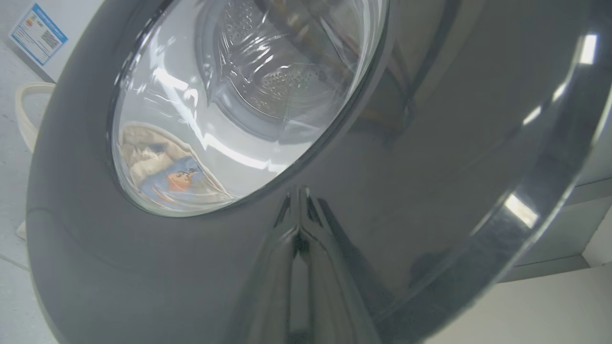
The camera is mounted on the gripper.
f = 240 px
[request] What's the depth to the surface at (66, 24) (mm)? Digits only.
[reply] 379
